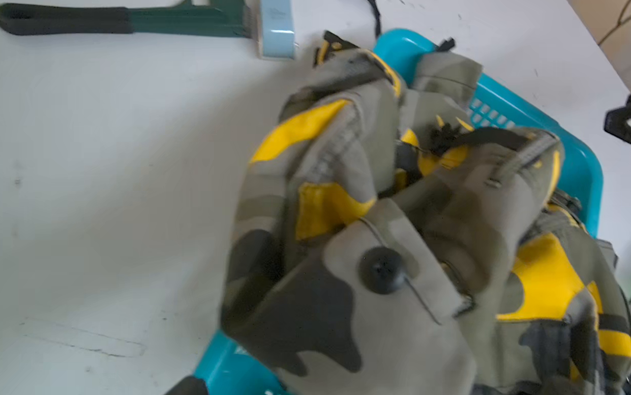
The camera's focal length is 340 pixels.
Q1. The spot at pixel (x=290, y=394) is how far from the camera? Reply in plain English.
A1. I'd estimate 292 mm.

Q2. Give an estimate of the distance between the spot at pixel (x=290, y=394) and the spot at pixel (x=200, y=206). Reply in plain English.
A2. I get 178 mm.

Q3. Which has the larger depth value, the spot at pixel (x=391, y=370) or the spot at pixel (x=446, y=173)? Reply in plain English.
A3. Looks like the spot at pixel (x=446, y=173).

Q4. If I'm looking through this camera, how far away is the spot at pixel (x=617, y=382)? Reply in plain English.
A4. Somewhere near 202 mm.

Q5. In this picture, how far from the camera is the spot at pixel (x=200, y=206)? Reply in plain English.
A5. The spot at pixel (x=200, y=206) sits about 346 mm away.

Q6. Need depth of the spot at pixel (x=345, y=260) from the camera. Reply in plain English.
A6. About 151 mm from the camera.

